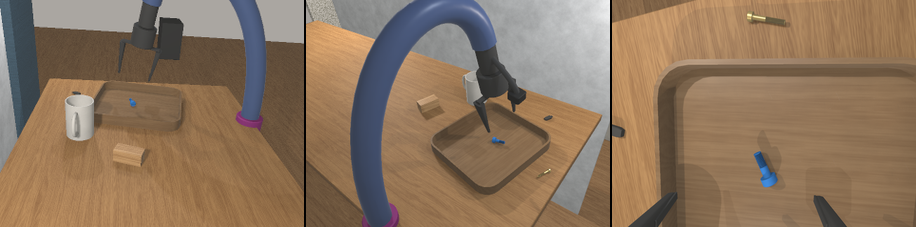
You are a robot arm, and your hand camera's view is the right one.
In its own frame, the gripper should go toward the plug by 7.3 in left and 0.5 in up.
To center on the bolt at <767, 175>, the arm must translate right.
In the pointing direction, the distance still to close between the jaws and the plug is 5.1 in.
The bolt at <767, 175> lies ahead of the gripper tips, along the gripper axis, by 3.2 in.
